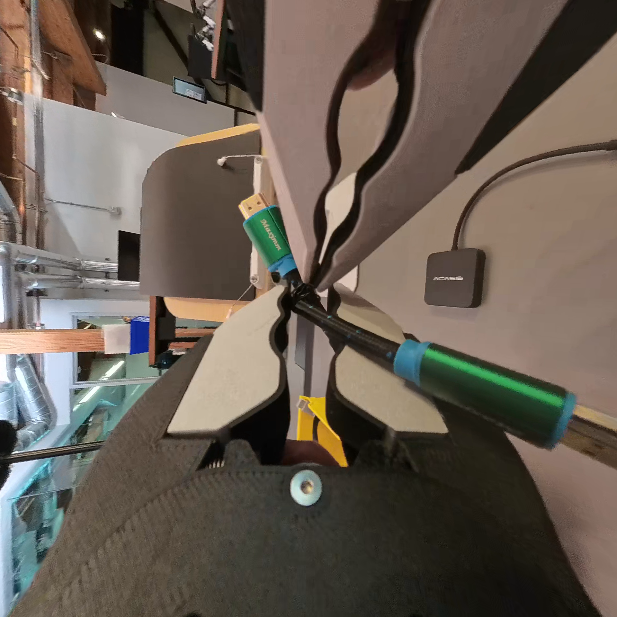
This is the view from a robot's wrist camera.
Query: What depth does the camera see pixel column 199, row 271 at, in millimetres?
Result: Around 479 mm.
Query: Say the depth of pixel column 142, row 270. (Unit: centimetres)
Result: Its depth is about 60.8 cm.
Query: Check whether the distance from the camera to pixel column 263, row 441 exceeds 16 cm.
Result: no
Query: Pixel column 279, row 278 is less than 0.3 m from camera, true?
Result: yes
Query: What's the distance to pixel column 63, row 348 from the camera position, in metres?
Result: About 2.263 m.
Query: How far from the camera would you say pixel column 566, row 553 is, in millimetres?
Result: 198 mm from the camera.
